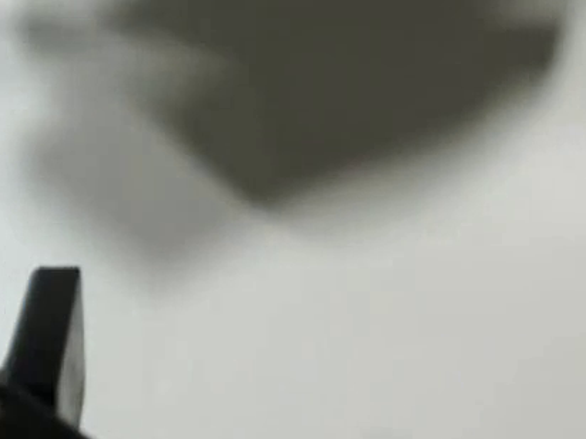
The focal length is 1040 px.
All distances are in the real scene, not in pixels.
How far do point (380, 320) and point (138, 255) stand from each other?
0.368 feet

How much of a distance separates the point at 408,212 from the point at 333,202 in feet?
0.099

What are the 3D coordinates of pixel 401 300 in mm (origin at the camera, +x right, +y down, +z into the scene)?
(46, 35, 465)

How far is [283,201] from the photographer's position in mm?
422

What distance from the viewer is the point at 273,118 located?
1.284ft

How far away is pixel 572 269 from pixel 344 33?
0.152 meters

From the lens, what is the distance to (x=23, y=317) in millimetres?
133

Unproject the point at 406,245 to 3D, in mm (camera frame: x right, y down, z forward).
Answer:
(45, 10, 439)

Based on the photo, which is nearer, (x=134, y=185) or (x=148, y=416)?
(x=134, y=185)

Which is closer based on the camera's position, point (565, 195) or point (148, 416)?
point (565, 195)

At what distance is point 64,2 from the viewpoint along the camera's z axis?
13.99 inches

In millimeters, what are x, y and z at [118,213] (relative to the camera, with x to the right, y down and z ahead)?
(-73, -2, 431)

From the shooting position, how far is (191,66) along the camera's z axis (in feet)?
1.229

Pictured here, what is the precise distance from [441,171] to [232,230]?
9.0 cm

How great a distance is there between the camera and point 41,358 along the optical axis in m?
0.126

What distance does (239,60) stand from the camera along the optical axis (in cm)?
37.2

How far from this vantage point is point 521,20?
0.357m

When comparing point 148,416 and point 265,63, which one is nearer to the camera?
point 265,63

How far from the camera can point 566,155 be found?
400 millimetres

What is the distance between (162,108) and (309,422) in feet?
0.700

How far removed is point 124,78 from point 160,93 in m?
0.014
